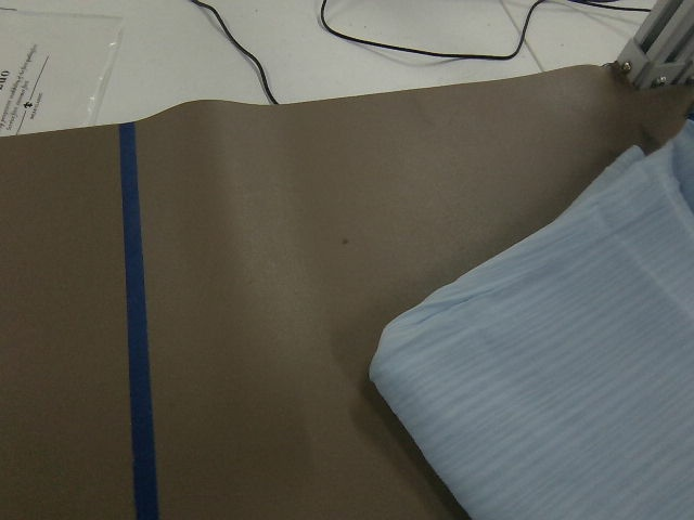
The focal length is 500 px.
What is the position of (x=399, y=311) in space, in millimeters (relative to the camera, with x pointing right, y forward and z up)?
(29, 282, -27)

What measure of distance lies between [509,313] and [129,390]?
205 millimetres

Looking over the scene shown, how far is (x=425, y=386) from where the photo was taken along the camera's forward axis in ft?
0.85

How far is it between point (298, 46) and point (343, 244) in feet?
1.08

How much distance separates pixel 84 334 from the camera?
0.26 m

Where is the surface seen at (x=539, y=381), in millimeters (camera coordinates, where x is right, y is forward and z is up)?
(102, 267, -63)

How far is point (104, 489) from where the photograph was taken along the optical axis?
0.746 ft

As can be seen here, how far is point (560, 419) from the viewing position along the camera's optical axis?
0.26 m

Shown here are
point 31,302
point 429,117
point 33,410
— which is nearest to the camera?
point 33,410

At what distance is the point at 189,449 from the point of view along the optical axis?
0.24m

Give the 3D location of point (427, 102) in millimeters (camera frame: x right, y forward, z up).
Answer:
(58, 363, 116)

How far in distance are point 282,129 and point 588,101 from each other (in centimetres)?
22.8

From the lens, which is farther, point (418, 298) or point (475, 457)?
point (418, 298)

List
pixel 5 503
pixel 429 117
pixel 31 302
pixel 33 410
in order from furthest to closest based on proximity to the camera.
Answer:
pixel 429 117 → pixel 31 302 → pixel 33 410 → pixel 5 503

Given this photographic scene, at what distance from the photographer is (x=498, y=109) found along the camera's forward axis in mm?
365

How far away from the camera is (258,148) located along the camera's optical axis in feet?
1.08

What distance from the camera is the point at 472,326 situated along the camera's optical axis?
28.0cm

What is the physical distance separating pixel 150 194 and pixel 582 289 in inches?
10.40

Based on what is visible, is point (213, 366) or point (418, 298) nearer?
point (213, 366)

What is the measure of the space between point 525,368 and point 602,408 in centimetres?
4.3

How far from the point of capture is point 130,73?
19.54 inches

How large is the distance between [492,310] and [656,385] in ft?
0.31

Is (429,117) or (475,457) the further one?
(429,117)
